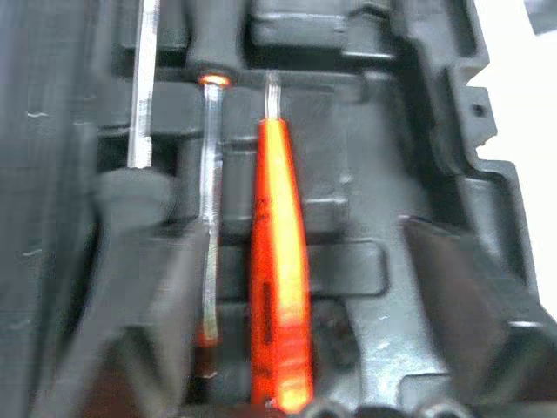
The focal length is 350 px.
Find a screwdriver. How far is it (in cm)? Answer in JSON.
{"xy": [279, 292], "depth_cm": 9.3}
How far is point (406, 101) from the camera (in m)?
0.132
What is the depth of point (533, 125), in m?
0.142
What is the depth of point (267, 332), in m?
0.095
